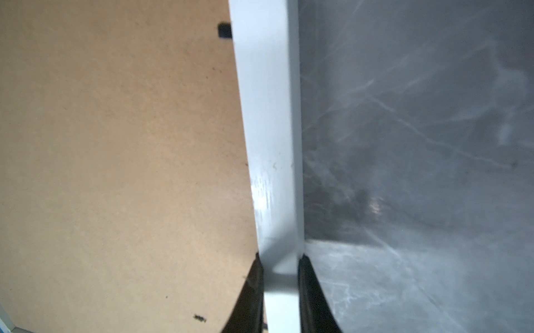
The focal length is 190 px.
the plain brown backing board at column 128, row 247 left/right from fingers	left 4.1 inches
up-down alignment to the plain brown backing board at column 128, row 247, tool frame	down 0.8 inches
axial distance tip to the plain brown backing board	1.2 inches
